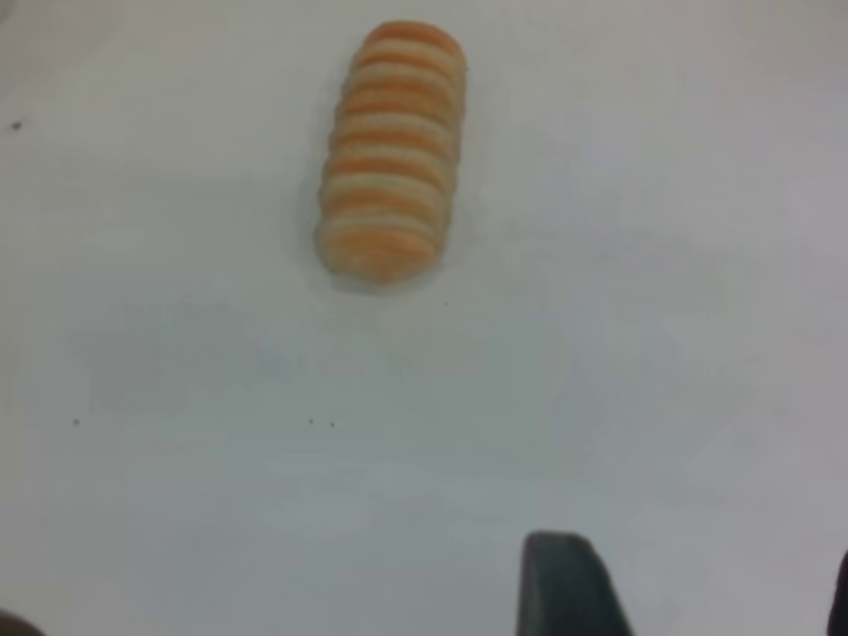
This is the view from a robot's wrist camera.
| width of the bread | 6 centimeters |
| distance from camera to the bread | 46 centimeters |
